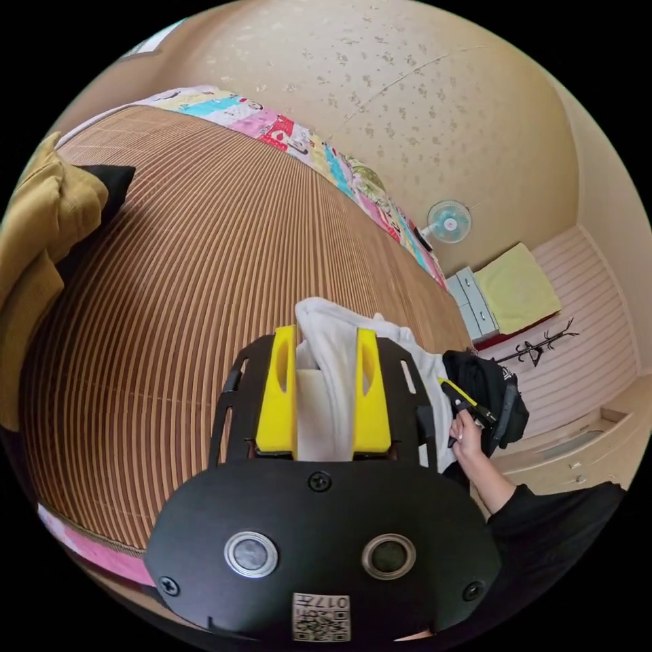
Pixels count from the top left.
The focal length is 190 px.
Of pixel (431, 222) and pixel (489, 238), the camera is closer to pixel (431, 222).
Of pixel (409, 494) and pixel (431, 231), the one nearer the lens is pixel (409, 494).
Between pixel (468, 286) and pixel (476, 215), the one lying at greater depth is pixel (468, 286).
